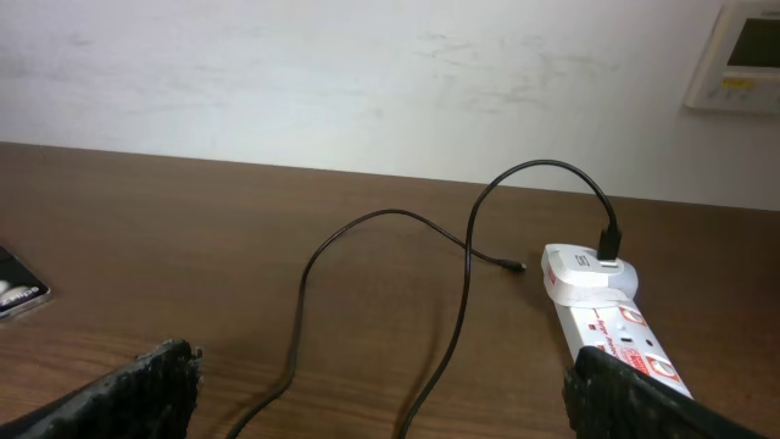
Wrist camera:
1. Is the phone on the gripper's right or left side?
left
2. Is the white adapter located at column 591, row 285 on the gripper's right or left side?
right
3. Compute the depth of the phone in camera coordinates. Give it in cm.
35.2 centimeters
4. What is the depth gap between the gripper fingertips and the white adapter, along the approach direction only? Give it in cm.
20.6 centimeters
